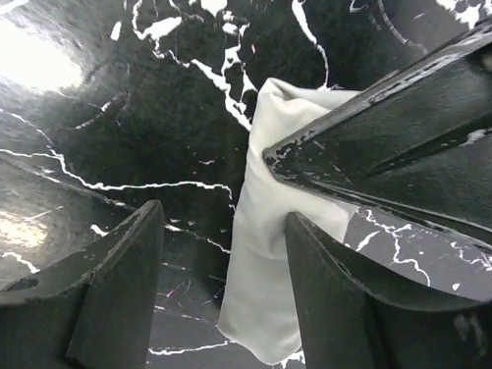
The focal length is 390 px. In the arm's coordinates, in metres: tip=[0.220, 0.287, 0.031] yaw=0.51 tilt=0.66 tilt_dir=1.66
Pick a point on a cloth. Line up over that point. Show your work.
Cloth: pixel (258, 314)
Going straight down, the gripper lands at: (209, 205)
Gap right in the image ≈ 0.016 m
Gap up in the image ≈ -0.047 m
Image right, in the arm's axes = (cos(yaw), sin(yaw)) = (cos(0.51), sin(0.51)) = (0.873, 0.488)
Image up, in the arm's axes = (-sin(yaw), cos(yaw)) = (-0.488, 0.873)
Move = gap right * image right + gap up * image up = 0.016 * (0.873, 0.488) + (-0.047) * (-0.488, 0.873) = (0.037, -0.033) m
Goal = tip + move = (0.220, 0.287) + (0.037, -0.033) = (0.257, 0.254) m
Distance to move = sqrt(0.037^2 + (-0.033)^2) = 0.050 m
Lined up to begin with (within 0.02 m)? 0.050 >= 0.02, so no
